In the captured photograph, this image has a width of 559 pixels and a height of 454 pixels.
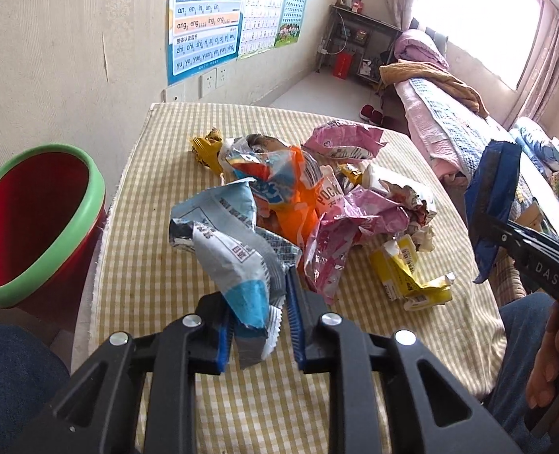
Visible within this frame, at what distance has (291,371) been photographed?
0.181 metres

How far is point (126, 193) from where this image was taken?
0.814 feet

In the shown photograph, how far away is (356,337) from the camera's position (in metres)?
0.070

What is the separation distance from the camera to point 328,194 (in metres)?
0.261

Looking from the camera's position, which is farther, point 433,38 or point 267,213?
point 433,38

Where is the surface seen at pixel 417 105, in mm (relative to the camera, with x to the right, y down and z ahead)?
(557, -469, 771)

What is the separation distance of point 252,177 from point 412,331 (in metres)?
0.226

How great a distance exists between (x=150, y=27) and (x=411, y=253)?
67.0cm

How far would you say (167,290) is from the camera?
200 millimetres

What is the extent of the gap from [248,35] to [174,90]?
454 mm

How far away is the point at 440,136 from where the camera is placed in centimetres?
52.2

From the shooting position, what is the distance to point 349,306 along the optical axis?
0.753ft

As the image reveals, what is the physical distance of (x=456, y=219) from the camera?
1.152 ft

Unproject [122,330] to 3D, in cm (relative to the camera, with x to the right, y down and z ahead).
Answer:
(-13.4, 9.3, 16.6)

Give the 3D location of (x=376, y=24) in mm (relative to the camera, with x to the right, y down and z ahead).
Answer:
(1019, -1983, 1667)

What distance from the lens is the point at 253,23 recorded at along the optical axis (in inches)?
29.13

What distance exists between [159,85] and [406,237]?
25.96 inches

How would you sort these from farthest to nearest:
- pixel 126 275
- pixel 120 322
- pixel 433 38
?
pixel 433 38 > pixel 126 275 > pixel 120 322

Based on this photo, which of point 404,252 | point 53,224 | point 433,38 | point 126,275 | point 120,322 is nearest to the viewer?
point 120,322

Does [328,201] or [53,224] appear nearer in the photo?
[328,201]

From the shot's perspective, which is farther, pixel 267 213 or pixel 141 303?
pixel 267 213

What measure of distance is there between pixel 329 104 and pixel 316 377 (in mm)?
1756

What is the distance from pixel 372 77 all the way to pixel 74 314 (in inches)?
104.82
